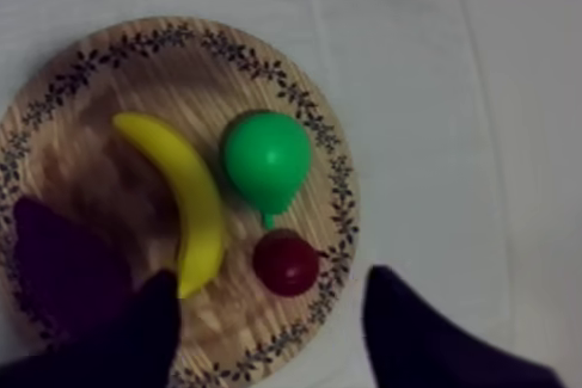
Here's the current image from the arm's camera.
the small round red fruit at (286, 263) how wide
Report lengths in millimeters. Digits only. 53
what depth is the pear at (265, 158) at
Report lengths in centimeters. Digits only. 32.4
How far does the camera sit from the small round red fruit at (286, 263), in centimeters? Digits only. 34.3
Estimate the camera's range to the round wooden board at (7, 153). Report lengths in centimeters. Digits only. 28.6
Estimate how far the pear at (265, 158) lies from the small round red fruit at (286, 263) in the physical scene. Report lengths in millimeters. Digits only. 80
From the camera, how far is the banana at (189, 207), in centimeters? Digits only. 32.1
